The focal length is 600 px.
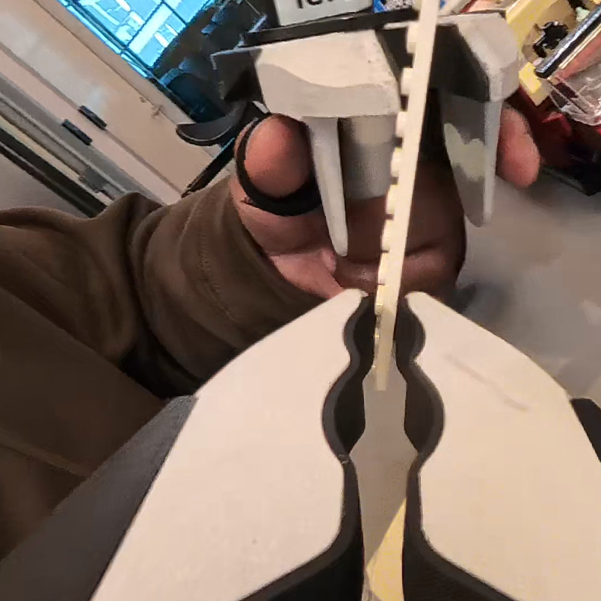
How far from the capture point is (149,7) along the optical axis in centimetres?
501.0

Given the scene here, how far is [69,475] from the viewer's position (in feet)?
1.004

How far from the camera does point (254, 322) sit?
1.056ft

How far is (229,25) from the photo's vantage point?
16.181 feet

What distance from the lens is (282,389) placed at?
9.8 centimetres

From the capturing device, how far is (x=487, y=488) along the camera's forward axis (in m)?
0.075

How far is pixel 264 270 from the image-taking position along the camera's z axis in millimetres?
295

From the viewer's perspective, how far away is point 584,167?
9.37 inches

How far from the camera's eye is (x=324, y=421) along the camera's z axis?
90 mm
